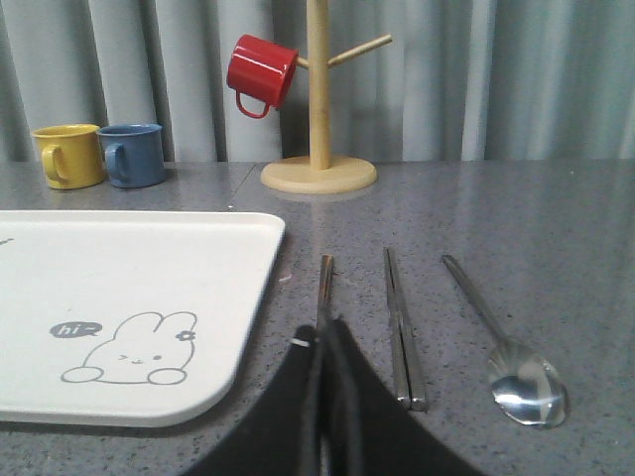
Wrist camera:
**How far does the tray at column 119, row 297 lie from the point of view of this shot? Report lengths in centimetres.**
34.5 cm

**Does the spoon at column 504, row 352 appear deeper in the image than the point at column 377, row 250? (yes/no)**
No

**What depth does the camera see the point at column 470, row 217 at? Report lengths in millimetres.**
485 mm

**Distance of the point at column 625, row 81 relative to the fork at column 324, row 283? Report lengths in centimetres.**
54.9 cm

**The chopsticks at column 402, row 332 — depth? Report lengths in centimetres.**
29.7 cm

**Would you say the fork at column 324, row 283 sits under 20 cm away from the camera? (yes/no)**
No

